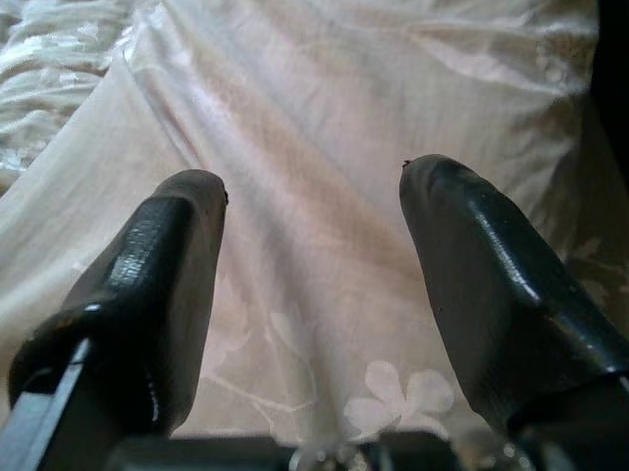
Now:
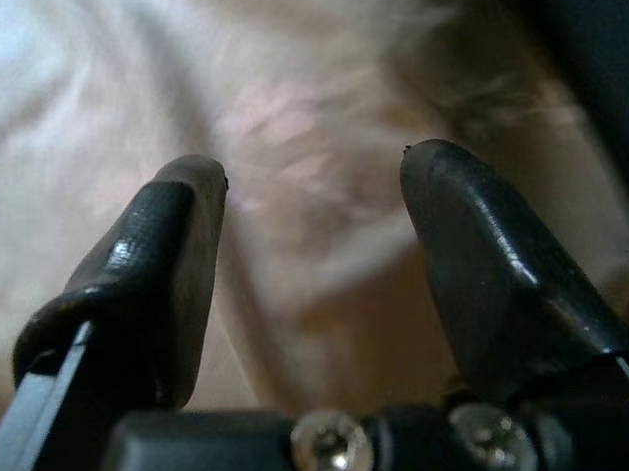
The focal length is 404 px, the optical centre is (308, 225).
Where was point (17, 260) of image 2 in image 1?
out of view
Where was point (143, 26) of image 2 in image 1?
[251, 198]
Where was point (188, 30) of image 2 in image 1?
[297, 213]
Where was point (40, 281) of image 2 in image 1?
out of view
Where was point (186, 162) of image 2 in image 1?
on the gripper
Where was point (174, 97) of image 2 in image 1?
[288, 312]
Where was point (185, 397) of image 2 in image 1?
on the gripper
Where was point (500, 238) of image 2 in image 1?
on the gripper
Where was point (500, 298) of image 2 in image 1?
on the gripper
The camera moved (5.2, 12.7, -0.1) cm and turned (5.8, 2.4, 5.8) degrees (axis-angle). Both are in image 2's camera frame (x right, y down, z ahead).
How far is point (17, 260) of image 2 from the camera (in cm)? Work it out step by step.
In image 1: out of view, so can't triangulate
Depth ≈ 16.1 cm
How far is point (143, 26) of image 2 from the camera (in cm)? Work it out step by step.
In image 1: (251, 198)
Lens distortion: small
With the camera's turn undone = (251, 198) rotated by (-5.8, -2.4, -5.8) degrees = (233, 246)
Shift in y = 246 - 26 = 220 px
Pixels from centre = 246 - 225 = 21 px
Depth = (focal length × move down - pixels from centre × move ahead) / shift = (404 × 12.7 - 21 × (-0.1)) / 220 = (5130.8 - (-2.1)) / 220 = 5132.9 / 220 = 23.3 cm
